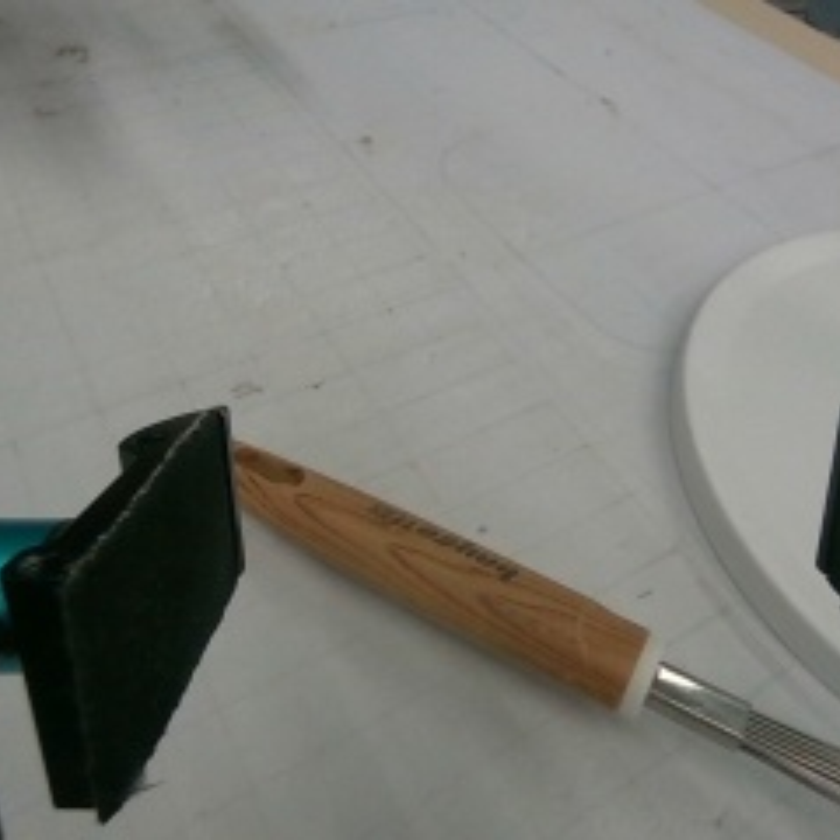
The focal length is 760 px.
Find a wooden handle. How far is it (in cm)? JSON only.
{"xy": [491, 600], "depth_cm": 16.4}
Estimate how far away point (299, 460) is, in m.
0.21
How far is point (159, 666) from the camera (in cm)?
7.6
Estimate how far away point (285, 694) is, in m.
0.17
